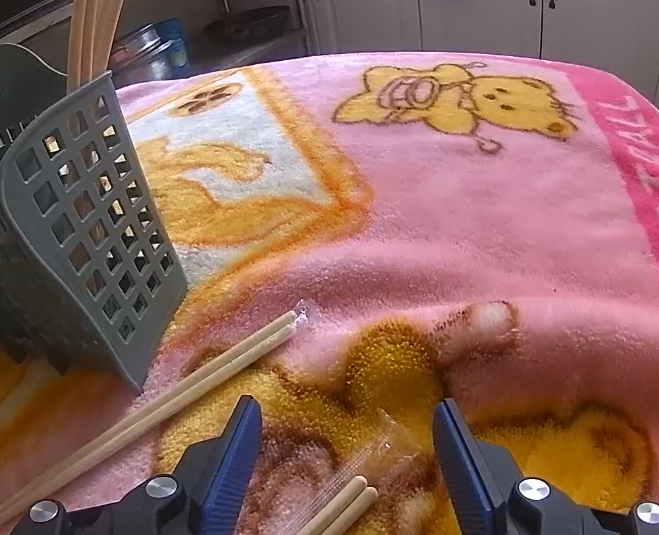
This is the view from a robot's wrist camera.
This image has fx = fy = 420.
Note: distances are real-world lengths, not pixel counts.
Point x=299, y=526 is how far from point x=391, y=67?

439mm

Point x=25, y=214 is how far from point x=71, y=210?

23mm

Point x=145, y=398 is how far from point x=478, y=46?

1409mm

